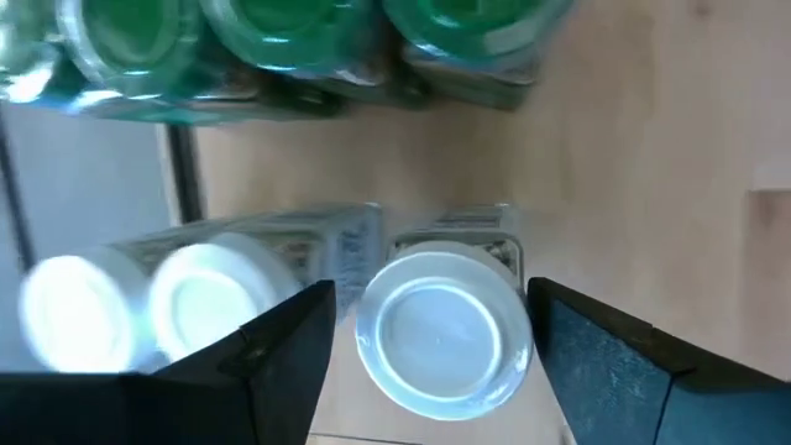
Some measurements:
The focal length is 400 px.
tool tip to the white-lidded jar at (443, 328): 1.8 cm
